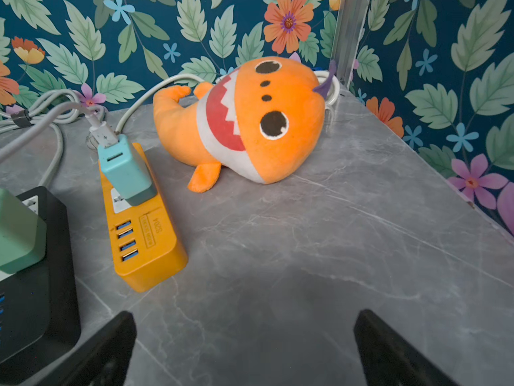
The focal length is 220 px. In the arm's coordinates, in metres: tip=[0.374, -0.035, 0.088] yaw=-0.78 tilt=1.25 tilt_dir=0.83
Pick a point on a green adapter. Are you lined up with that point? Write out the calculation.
Green adapter: at (0, 230)
Going straight down, the gripper lands at: (252, 362)
Offset right in the image: about -0.157 m
Offset up in the image: about 0.055 m
Image right, in the arm's axes = (cos(yaw), sin(yaw)) = (cos(-0.78), sin(-0.78)) = (0.711, -0.703)
Image up, in the arm's axes = (-sin(yaw), cos(yaw)) = (0.703, 0.711)
Move = offset right * image right + offset up * image up = -0.157 * (0.711, -0.703) + 0.055 * (0.703, 0.711) = (-0.073, 0.149) m
Goal = tip + move = (0.374, -0.035) + (-0.073, 0.149) = (0.301, 0.114) m
Length of the move = sqrt((-0.073)^2 + 0.149^2) = 0.166 m
Lined up (within 0.02 m)? 0.166 >= 0.02, so no
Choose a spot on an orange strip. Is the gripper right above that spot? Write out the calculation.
Orange strip: at (148, 242)
Going straight down, the gripper lands at: (252, 362)
Offset right in the image: about -0.076 m
Offset up in the image: about 0.065 m
Image right, in the arm's axes = (cos(yaw), sin(yaw)) = (cos(-0.78), sin(-0.78)) = (0.711, -0.703)
Image up, in the arm's axes = (-sin(yaw), cos(yaw)) = (0.703, 0.711)
Move = offset right * image right + offset up * image up = -0.076 * (0.711, -0.703) + 0.065 * (0.703, 0.711) = (-0.008, 0.100) m
Goal = tip + move = (0.374, -0.035) + (-0.008, 0.100) = (0.366, 0.065) m
Length of the move = sqrt((-0.008)^2 + 0.100^2) = 0.100 m
Lined up (within 0.02 m)? 0.100 >= 0.02, so no
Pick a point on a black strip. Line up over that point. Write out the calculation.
Black strip: at (23, 305)
Going straight down, the gripper lands at: (252, 362)
Offset right in the image: about -0.155 m
Offset up in the image: about 0.026 m
Image right, in the arm's axes = (cos(yaw), sin(yaw)) = (cos(-0.78), sin(-0.78)) = (0.711, -0.703)
Image up, in the arm's axes = (-sin(yaw), cos(yaw)) = (0.703, 0.711)
Move = offset right * image right + offset up * image up = -0.155 * (0.711, -0.703) + 0.026 * (0.703, 0.711) = (-0.092, 0.127) m
Goal = tip + move = (0.374, -0.035) + (-0.092, 0.127) = (0.282, 0.092) m
Length of the move = sqrt((-0.092)^2 + 0.127^2) = 0.157 m
Lined up already (within 0.02 m)? 0.157 >= 0.02, so no
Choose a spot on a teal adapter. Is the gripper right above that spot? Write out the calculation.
Teal adapter: at (125, 169)
Going straight down, the gripper lands at: (252, 362)
Offset right in the image: about -0.086 m
Offset up in the image: about 0.099 m
Image right, in the arm's axes = (cos(yaw), sin(yaw)) = (cos(-0.78), sin(-0.78)) = (0.711, -0.703)
Image up, in the arm's axes = (-sin(yaw), cos(yaw)) = (0.703, 0.711)
Move = offset right * image right + offset up * image up = -0.086 * (0.711, -0.703) + 0.099 * (0.703, 0.711) = (0.008, 0.131) m
Goal = tip + move = (0.374, -0.035) + (0.008, 0.131) = (0.382, 0.096) m
Length of the move = sqrt(0.008^2 + 0.131^2) = 0.131 m
Lined up (within 0.02 m)? 0.131 >= 0.02, so no
